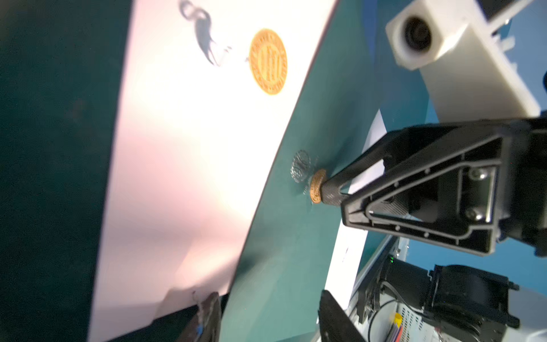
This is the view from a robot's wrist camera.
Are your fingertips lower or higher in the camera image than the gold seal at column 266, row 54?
lower
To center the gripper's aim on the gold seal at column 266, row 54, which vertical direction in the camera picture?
up
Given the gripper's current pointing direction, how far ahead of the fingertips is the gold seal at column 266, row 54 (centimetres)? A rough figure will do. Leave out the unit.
4
